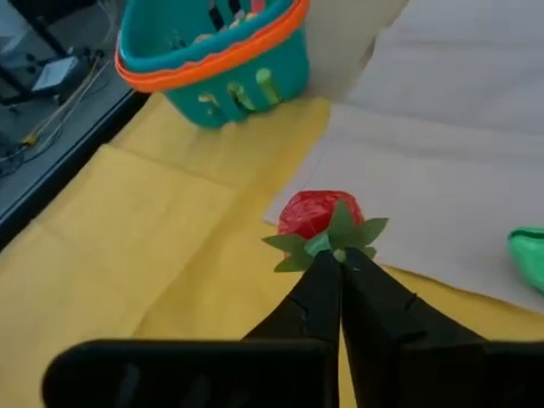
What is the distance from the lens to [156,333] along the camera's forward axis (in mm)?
235

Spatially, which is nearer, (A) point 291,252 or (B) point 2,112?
(A) point 291,252

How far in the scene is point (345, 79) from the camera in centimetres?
33.3

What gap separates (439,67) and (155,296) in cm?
28.2

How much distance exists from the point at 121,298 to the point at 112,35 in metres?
3.815

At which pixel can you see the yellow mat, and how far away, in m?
(124, 249), 0.297 m

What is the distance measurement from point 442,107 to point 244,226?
0.171 m

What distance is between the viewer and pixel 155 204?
31.9 centimetres

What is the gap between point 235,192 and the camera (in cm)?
29.2

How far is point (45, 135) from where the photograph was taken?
314.2 cm

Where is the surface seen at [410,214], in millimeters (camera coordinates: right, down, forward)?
(85, 7, 220)

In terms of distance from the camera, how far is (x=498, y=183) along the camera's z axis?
0.210 metres

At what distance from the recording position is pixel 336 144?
0.283 m

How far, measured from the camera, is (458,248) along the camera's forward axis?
19.5cm

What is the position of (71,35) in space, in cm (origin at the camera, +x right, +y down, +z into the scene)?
(-202.9, -171.4, 386.4)

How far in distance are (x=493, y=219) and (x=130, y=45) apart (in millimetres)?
302

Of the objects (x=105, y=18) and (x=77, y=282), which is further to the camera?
(x=105, y=18)

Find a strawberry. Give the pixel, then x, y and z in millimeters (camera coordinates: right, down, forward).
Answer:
[320,213], at (16, 3, 120)

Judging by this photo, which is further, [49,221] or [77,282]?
[49,221]
